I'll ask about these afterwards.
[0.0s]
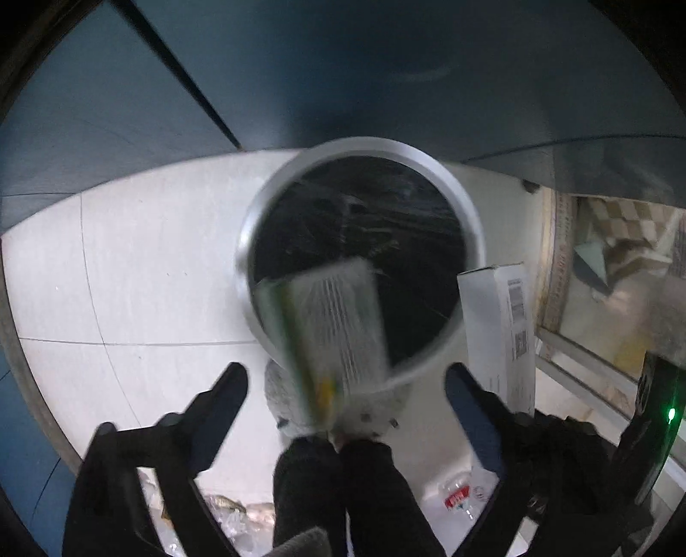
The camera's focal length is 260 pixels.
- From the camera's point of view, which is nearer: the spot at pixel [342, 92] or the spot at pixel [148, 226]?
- The spot at pixel [342, 92].
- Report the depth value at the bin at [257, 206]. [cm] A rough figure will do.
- 22cm.
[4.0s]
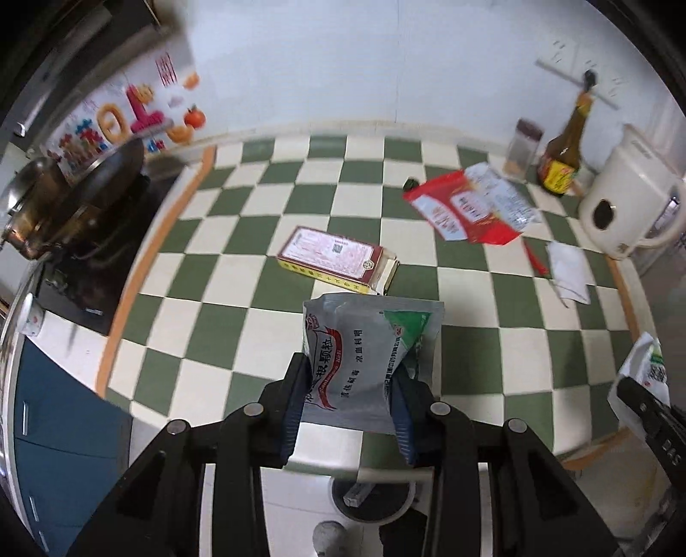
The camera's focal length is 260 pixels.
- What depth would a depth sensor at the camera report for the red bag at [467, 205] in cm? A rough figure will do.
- 35cm.
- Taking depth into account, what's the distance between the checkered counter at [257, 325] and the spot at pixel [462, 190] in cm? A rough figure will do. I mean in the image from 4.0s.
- 36cm.
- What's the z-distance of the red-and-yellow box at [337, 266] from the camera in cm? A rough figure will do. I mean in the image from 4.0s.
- 30cm.
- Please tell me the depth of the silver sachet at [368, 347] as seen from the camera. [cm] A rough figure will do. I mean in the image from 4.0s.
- 10cm.
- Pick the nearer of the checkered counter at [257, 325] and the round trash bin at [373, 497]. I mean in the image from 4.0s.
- The checkered counter.
